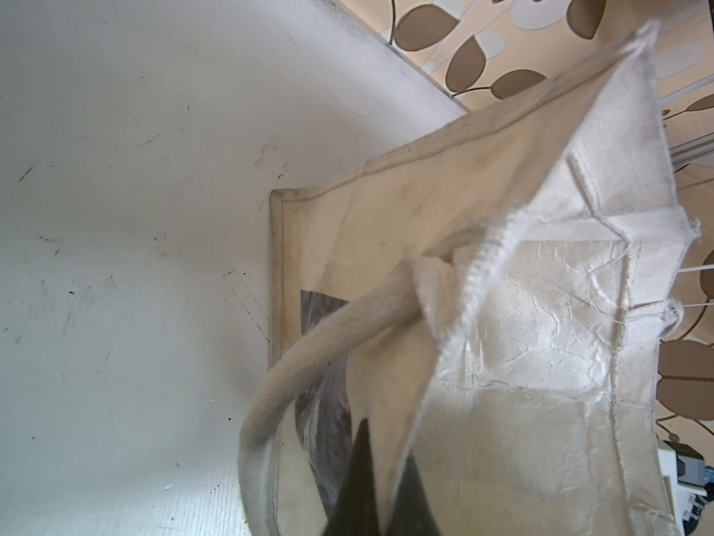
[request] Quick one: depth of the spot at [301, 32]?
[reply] Close to 15.2 in.
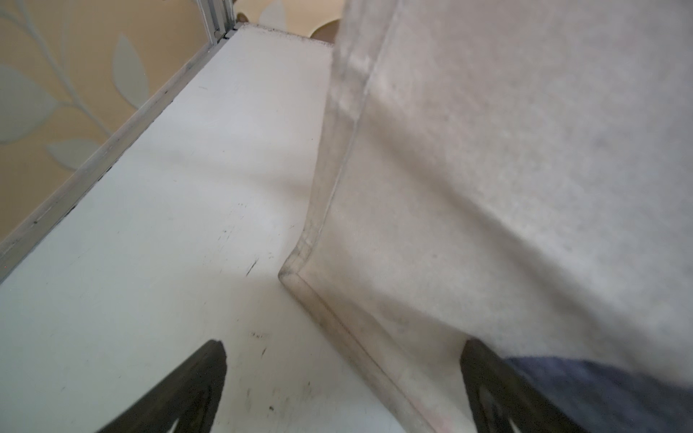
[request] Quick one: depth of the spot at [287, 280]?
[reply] Close to 6.9 in.
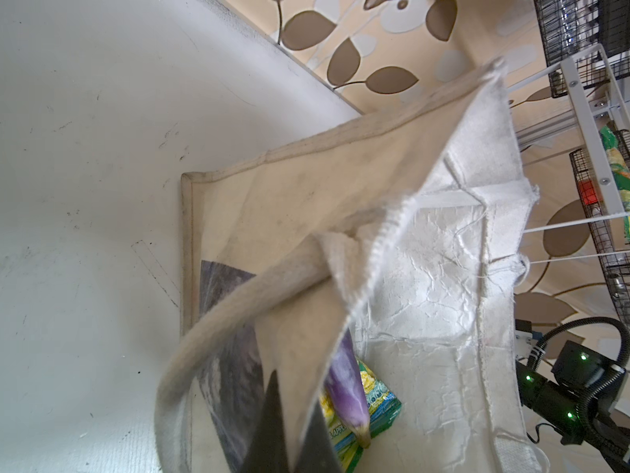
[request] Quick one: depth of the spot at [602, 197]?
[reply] Close to 13.1 in.
